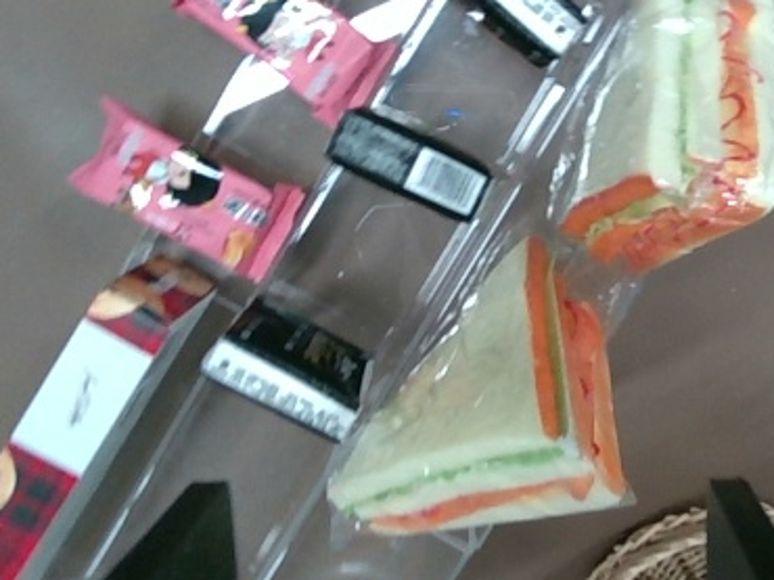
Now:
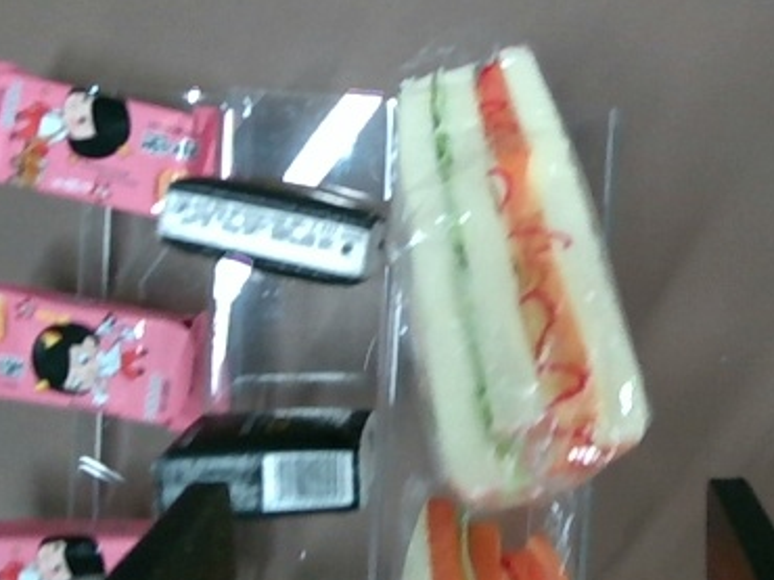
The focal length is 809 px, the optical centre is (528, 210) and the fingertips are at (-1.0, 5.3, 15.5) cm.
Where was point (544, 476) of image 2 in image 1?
[700, 199]
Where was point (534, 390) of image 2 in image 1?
[719, 145]
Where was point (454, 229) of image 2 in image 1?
[688, 33]
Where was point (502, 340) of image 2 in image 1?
[705, 109]
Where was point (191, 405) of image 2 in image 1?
[343, 102]
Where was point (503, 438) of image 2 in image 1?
[688, 163]
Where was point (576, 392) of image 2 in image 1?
[744, 160]
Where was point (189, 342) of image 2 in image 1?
[367, 54]
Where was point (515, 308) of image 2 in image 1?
[717, 98]
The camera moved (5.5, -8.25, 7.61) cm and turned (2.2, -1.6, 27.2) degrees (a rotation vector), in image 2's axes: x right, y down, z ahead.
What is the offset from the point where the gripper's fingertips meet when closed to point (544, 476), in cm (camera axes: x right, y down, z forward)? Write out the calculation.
Same point in image 1: (700, 199)
Lens distortion: small
With the camera's turn undone = (700, 199) rotated by (-2.2, 1.6, -27.2) degrees = (706, 146)
Disparity in y = 146 - 476 = -330 px
Pixels from centre = 146 - 210 = -64 px
Depth = (focal length * move down - pixels from centre * move ahead) / disparity = (809 * (-8.25) - (-64) * 7.61) / (-330) = (-6674.25 - (-487.04)) / (-330) = -6187.21 / (-330) = 18.7 cm
Right of the camera = (x - centre x) * depth / focal length = (544 - 528) * 18.7 / 809 = 0.4 cm
Down from the camera = (y - centre y) * depth / focal length = (476 - 210) * 18.7 / 809 = 6.1 cm
From the fingertips = (right, down, depth) - fingertips = (0.4, 6.1, 18.7) - (-1.0, 5.3, 15.5) = (1.4, 0.8, 3.2) cm
Is that point where the fingertips would close? no
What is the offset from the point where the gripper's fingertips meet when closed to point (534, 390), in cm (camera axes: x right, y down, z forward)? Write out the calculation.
Same point in image 1: (719, 145)
Lens distortion: small
With the camera's turn undone = (719, 145) rotated by (-2.2, 1.6, -27.2) degrees = (697, 89)
Disparity in y = 89 - 390 = -301 px
Pixels from centre = 89 - 210 = -121 px
Depth = (focal length * move down - pixels from centre * move ahead) / disparity = (809 * (-8.25) - (-121) * 7.61) / (-301) = (-6674.25 - (-920.81)) / (-301) = -5753.44 / (-301) = 19.1 cm
Right of the camera = (x - centre x) * depth / focal length = (534 - 528) * 19.1 / 809 = 0.1 cm
Down from the camera = (y - centre y) * depth / focal length = (390 - 210) * 19.1 / 809 = 4.2 cm
From the fingertips = (right, down, depth) - fingertips = (0.1, 4.2, 19.1) - (-1.0, 5.3, 15.5) = (1.1, -1.1, 3.6) cm
Is that point where the fingertips would close? no
